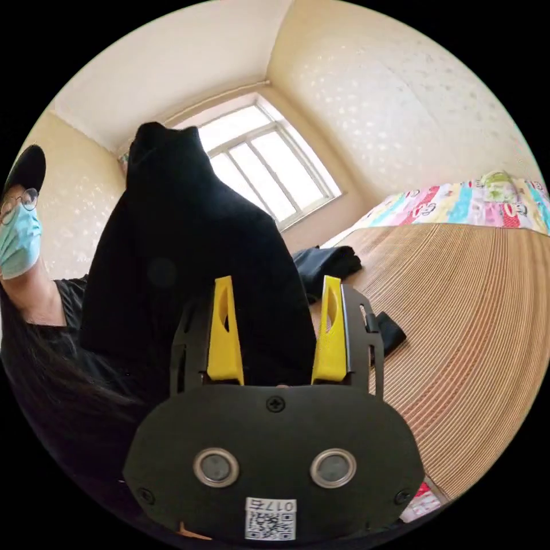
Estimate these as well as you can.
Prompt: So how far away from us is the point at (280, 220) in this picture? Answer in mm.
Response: ~2003 mm

